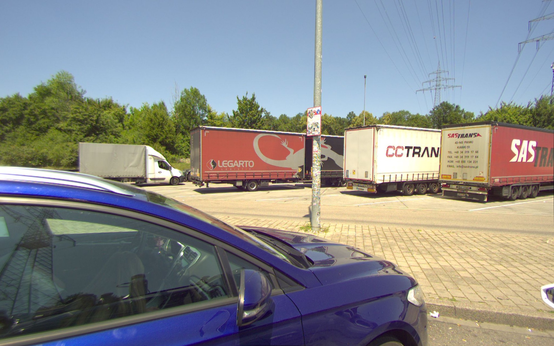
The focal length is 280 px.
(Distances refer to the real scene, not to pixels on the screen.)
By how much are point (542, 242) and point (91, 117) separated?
43.2 meters

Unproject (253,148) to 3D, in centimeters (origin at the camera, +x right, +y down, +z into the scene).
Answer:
(-169, -175, 1906)

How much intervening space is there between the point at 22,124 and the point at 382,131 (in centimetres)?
4579

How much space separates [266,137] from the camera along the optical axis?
19.5 meters

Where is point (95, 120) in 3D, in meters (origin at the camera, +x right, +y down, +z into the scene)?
(-24.06, -6.87, 37.28)

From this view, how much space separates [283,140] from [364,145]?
6090 millimetres

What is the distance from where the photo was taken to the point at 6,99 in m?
38.1

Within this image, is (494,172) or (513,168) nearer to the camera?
(494,172)

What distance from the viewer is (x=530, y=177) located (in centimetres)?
1690

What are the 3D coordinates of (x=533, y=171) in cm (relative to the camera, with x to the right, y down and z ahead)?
(1525, -19, 1705)

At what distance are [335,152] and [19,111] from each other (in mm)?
42724

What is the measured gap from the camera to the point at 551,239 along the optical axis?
5813mm

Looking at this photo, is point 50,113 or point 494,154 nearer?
point 494,154

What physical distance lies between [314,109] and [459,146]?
12.6 m

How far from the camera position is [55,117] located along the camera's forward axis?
143 feet

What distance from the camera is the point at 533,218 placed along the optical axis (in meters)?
9.68

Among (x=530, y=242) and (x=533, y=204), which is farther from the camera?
(x=533, y=204)

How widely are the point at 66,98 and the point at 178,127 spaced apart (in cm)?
1956

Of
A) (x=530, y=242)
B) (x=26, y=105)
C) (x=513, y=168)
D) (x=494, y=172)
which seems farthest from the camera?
(x=26, y=105)

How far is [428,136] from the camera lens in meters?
18.2

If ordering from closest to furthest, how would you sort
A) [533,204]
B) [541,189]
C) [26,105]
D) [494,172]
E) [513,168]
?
1. [533,204]
2. [494,172]
3. [513,168]
4. [541,189]
5. [26,105]

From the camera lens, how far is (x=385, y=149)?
1628 centimetres

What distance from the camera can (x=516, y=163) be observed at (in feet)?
52.2
